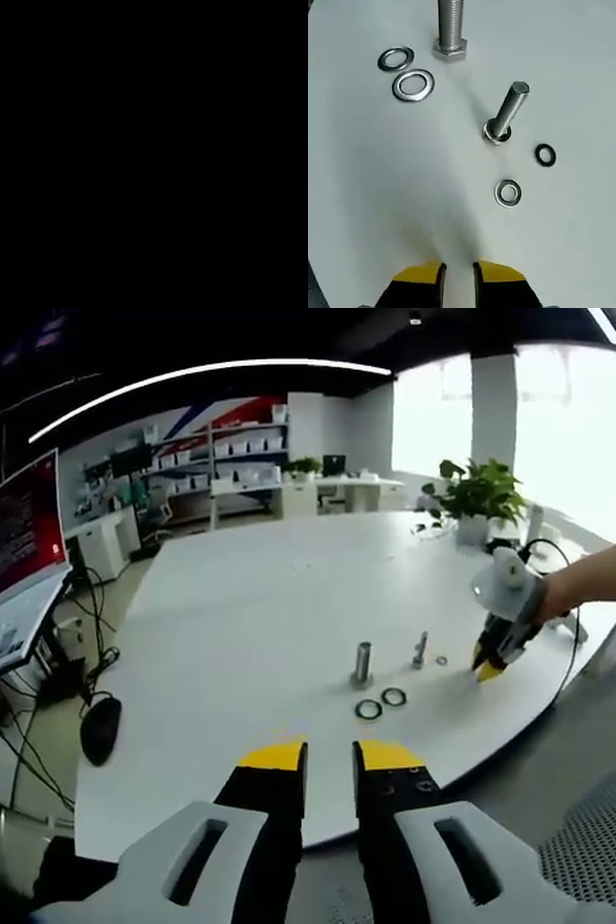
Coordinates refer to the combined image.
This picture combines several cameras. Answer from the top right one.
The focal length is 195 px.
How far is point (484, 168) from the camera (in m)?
0.134
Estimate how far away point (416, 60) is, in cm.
15.4
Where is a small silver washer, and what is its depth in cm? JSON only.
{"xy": [508, 192], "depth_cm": 13.1}
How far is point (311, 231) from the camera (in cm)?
12.2
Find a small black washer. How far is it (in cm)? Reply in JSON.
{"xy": [544, 154], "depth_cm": 13.7}
